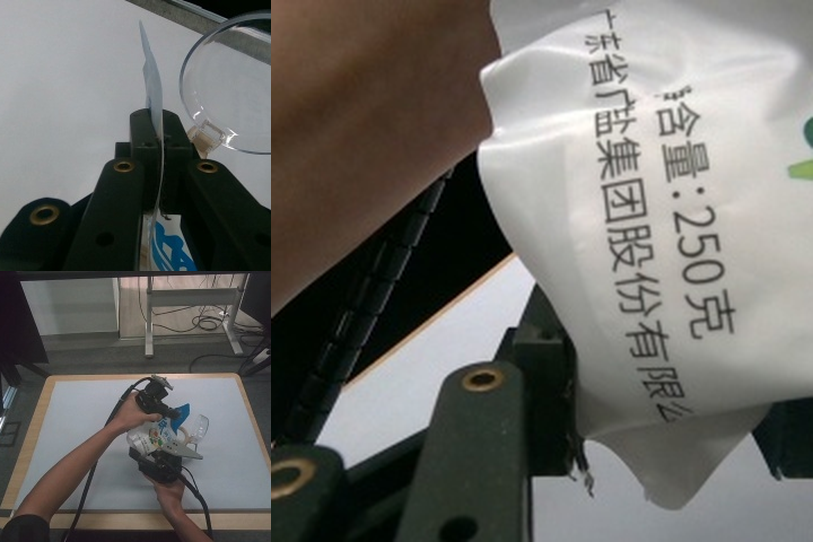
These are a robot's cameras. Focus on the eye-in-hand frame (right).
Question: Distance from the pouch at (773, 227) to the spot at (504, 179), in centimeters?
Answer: 3.9 cm

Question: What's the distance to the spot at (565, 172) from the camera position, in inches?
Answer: 2.8 in

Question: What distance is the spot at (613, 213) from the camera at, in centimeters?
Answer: 6.9 cm

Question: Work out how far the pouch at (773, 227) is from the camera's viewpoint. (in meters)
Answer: 0.062 m

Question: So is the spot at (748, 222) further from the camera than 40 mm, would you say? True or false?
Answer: True

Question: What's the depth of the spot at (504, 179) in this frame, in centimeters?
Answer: 7.5 cm

